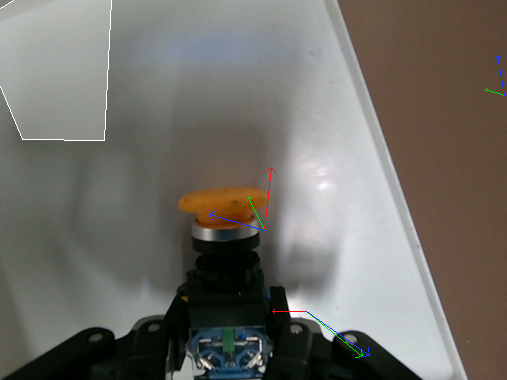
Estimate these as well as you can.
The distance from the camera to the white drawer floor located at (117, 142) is 15.3 cm.
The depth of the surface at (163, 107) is 15.1 cm.
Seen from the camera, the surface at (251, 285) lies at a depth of 13.6 cm.
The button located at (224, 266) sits 13.5 cm from the camera.
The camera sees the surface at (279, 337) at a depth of 11.1 cm.
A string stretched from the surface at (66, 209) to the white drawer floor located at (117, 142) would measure 4.3 cm.
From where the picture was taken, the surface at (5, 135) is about 15.3 cm away.
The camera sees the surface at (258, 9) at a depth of 14.4 cm.
